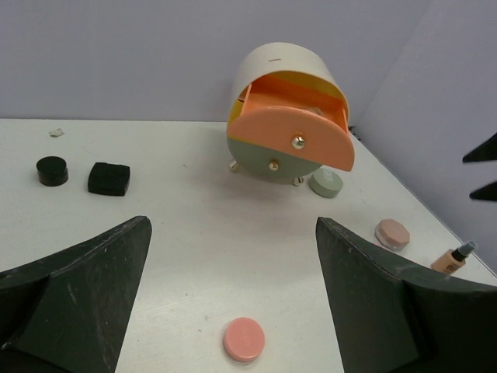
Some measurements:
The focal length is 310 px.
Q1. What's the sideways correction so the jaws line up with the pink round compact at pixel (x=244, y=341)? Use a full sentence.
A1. The arm's lateral step to align the jaws with the pink round compact at pixel (x=244, y=341) is 0.7 cm right.

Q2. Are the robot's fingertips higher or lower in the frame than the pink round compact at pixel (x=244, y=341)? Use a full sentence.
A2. The robot's fingertips are higher in the frame.

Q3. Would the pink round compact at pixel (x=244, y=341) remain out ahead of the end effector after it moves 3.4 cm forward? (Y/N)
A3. N

